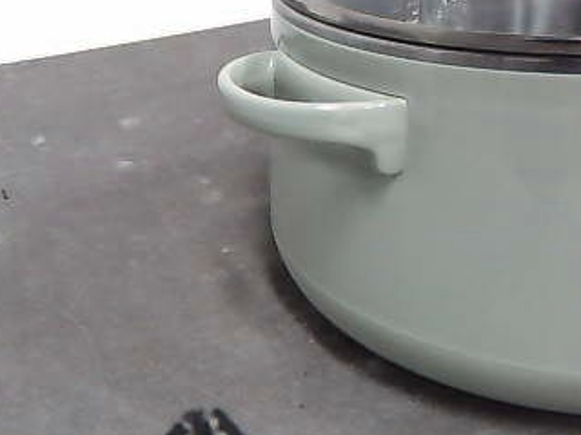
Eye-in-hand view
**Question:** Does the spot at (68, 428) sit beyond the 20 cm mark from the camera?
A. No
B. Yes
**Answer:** B.

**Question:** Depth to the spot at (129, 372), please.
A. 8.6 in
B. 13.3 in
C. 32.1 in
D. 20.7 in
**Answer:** B.

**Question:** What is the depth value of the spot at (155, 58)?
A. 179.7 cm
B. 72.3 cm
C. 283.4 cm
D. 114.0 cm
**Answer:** B.

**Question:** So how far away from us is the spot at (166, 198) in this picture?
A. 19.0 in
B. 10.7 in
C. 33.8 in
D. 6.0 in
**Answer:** A.

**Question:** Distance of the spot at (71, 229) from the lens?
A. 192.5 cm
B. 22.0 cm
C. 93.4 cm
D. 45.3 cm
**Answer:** D.

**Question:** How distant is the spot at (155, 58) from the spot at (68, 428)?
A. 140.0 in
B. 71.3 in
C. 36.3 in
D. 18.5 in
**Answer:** D.

